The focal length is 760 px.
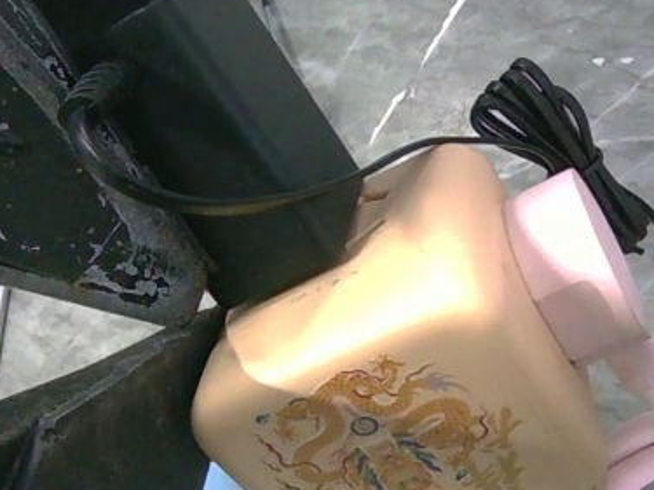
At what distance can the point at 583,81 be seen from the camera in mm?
280

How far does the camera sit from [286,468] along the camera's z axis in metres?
0.12

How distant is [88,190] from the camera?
0.12 metres

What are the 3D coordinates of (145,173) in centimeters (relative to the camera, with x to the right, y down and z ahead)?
(-2.7, -1.1, 12.4)

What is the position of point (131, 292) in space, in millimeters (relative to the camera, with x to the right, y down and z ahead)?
(-30, 8, 131)

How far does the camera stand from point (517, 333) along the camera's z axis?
11.0cm

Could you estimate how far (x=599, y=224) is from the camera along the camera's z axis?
0.13 meters

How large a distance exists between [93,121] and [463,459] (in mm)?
74

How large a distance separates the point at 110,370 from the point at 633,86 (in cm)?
22.4

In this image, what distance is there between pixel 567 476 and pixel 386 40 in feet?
0.81

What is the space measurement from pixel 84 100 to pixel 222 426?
0.05m

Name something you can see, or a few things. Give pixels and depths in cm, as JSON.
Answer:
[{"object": "beige cube socket", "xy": [405, 377], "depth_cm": 11.3}, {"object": "pink plug", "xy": [569, 248], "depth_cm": 12.5}]

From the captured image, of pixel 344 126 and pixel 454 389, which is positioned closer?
pixel 454 389

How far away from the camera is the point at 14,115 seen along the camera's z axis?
11.8 cm

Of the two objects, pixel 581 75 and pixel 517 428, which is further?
pixel 581 75

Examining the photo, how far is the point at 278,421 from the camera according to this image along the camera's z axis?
0.394 ft

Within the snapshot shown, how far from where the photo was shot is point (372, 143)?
31.5cm

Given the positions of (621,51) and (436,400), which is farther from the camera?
(621,51)
